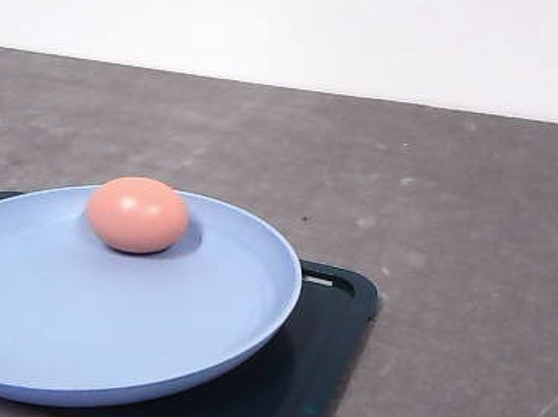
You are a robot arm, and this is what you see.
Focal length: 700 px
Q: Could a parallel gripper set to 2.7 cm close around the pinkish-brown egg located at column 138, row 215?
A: no
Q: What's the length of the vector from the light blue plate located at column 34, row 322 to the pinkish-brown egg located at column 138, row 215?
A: The distance is about 8.2 cm.
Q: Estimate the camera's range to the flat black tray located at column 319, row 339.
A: The camera is 35.2 cm from the flat black tray located at column 319, row 339.
